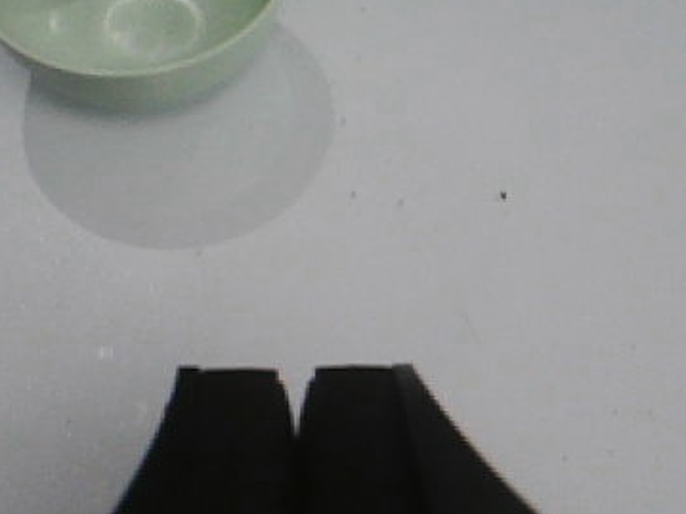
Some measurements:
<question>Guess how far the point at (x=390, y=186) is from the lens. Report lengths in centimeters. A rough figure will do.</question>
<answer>42 cm.</answer>
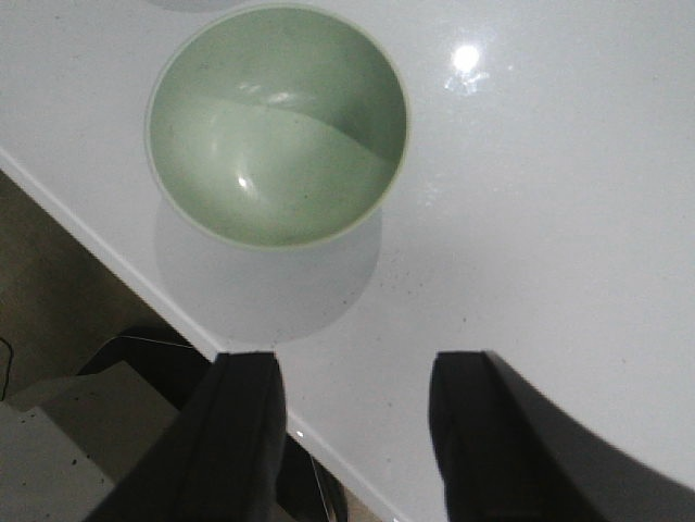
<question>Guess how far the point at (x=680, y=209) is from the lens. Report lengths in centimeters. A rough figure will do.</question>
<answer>33 cm.</answer>
